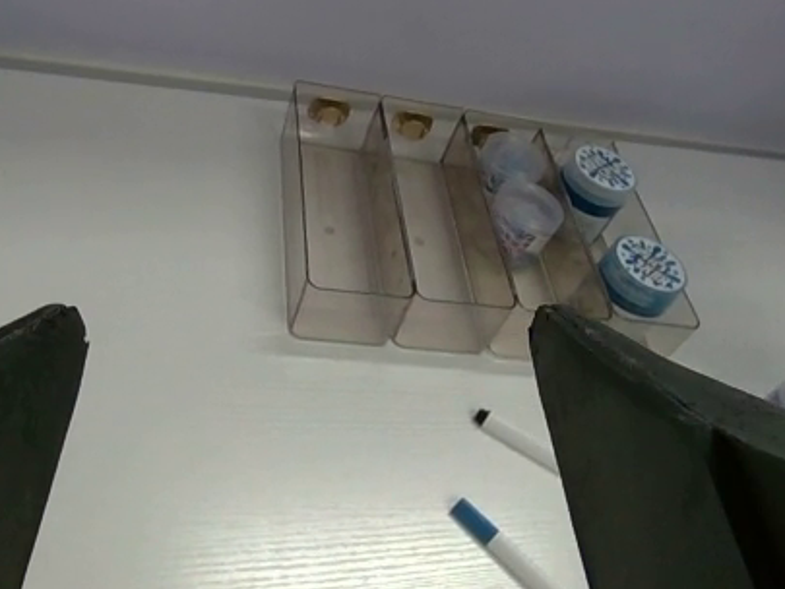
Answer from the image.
Operator: What would you say the width of the round blue-white roll at (646, 278) is?
Options: 3.2 centimeters | 11.7 centimeters | 6.1 centimeters
Robot: 6.1 centimeters
Operator: What's the depth of the white pen at (520, 442) in this frame?
Options: 25.7 centimeters | 12.3 centimeters | 5.9 centimeters | 53.5 centimeters
Robot: 53.5 centimeters
